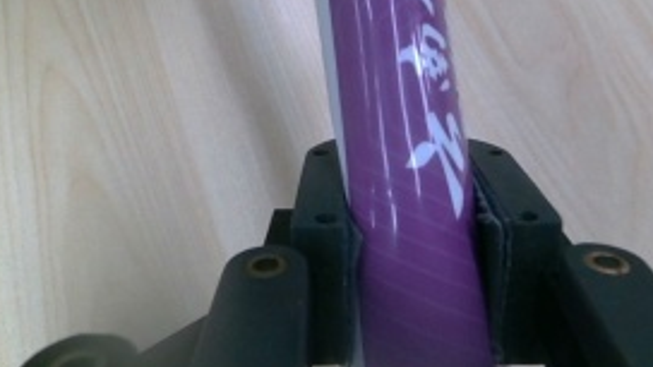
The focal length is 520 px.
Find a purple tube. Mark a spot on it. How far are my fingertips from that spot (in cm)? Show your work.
Where the fingertips would meet: pixel (398, 181), depth ≈ 11.2 cm
Purple tube: pixel (426, 351), depth ≈ 7.9 cm
Forward = object depth - fingertip depth = 7.9 - 11.2 = -3.3 cm
Right of the fingertips ≈ 0.2 cm
Down from the fingertips ≈ 2.4 cm
Total distance = √(forward² + right² + down²) = √((-3.3)² + 0.2² + 2.4²) = 4.1 cm
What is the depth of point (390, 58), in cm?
8.1
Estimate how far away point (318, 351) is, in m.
0.079
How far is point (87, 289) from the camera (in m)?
0.161
